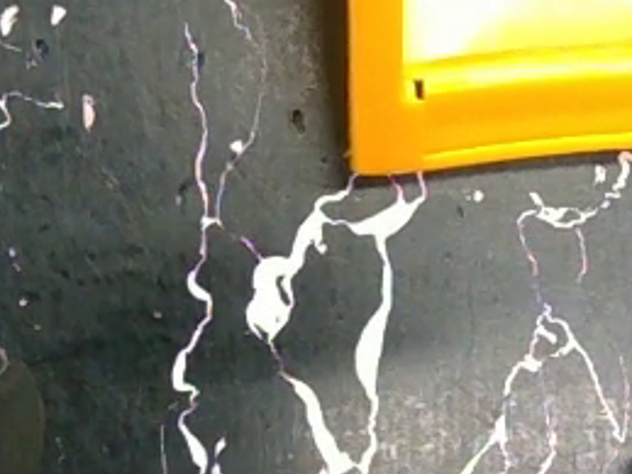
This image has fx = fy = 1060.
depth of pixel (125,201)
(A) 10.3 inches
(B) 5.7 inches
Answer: A
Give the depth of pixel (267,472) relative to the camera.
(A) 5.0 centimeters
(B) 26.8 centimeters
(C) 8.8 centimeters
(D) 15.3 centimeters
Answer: B
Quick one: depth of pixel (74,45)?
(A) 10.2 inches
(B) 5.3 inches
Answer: A
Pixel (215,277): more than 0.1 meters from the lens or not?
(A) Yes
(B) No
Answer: A
